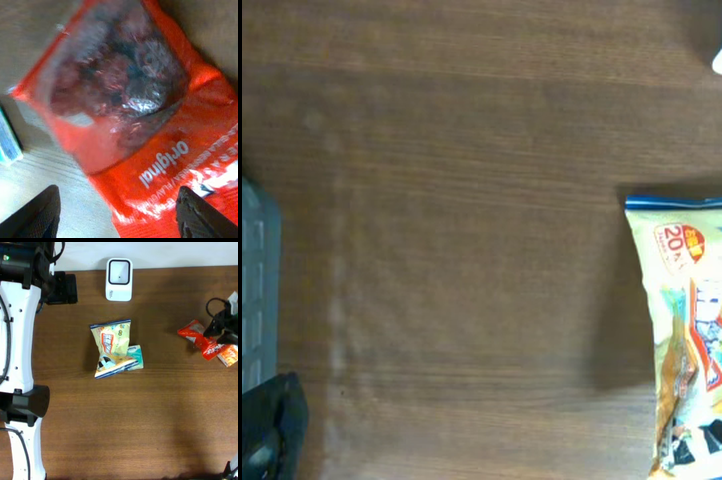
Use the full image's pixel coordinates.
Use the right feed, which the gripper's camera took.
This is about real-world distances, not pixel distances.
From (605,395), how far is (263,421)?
1.063 ft

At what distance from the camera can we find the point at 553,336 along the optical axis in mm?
363

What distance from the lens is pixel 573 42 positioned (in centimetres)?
35.2

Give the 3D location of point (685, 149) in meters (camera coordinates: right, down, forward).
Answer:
(0.168, -0.074, 0.342)

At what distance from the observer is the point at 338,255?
38.6 centimetres

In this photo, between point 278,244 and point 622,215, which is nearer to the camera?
point 622,215

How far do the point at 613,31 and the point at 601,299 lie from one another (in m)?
0.222

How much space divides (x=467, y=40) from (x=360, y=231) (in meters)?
0.185

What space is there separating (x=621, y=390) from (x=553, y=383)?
58mm

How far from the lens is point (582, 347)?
0.360m

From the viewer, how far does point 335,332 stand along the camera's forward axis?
389 mm

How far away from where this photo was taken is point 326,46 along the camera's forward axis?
0.381 meters

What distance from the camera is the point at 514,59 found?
0.359 meters

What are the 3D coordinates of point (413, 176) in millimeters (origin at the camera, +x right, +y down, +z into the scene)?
(-57, -54, 374)

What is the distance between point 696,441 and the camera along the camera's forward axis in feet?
1.008

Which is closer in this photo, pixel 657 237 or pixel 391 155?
pixel 657 237

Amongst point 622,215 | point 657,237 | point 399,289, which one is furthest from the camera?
point 399,289

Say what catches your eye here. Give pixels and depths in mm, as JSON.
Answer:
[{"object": "yellow bag", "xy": [714, 320], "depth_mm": 307}]
